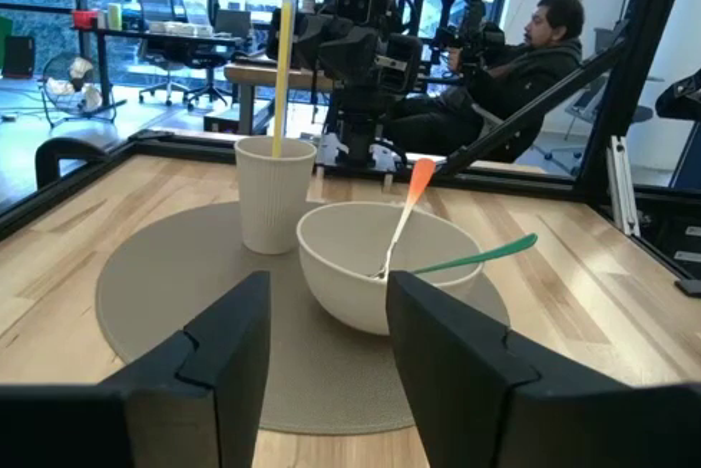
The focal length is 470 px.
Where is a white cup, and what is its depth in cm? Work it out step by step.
Pixel: (275, 178)
Edge pixels: (240, 195), (306, 195)
Apparent span = 306 − 240 = 66 px
Real span ≈ 6.7 cm
Distance = focal length × real span / apparent span = 470 × 6.7 / 66 = 47.7 cm
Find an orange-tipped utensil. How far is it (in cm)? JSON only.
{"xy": [425, 165], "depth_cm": 46.3}
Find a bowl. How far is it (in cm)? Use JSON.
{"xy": [346, 230], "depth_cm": 44.2}
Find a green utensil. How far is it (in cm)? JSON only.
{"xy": [518, 246], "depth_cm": 33.9}
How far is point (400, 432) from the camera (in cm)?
29.9
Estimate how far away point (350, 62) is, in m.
0.541
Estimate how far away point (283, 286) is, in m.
0.442
